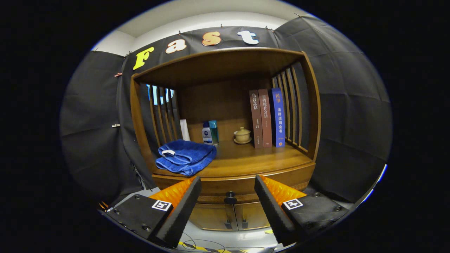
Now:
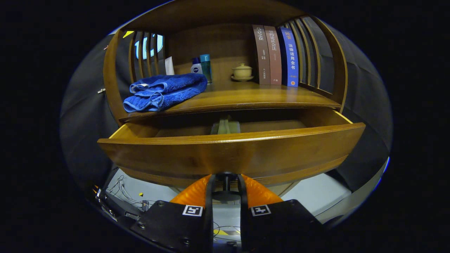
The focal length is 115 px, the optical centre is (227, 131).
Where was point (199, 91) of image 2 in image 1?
[211, 159]
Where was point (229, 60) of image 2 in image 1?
[231, 122]
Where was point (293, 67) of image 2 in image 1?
[280, 131]
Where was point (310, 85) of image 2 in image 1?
[294, 142]
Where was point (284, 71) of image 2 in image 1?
[273, 134]
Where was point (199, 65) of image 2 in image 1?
[208, 129]
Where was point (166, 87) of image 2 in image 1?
[191, 160]
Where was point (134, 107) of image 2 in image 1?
[166, 167]
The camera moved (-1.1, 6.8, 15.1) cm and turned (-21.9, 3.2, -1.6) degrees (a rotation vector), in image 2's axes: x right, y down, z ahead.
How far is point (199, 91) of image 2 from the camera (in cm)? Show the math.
In image 1: (211, 159)
Lens distortion: too large to triangulate
Estimated depth ≈ 26.5 cm
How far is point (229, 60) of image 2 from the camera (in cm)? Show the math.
In image 1: (231, 122)
Lens distortion: too large to triangulate
Estimated depth ≈ 40.7 cm
